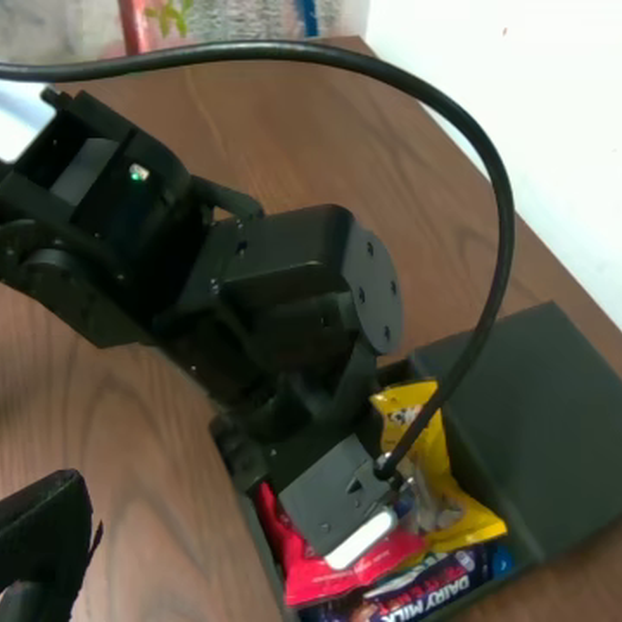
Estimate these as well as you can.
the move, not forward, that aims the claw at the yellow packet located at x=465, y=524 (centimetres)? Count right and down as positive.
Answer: (+8.6, +26.6)
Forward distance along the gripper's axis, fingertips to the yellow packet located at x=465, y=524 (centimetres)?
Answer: 25.8
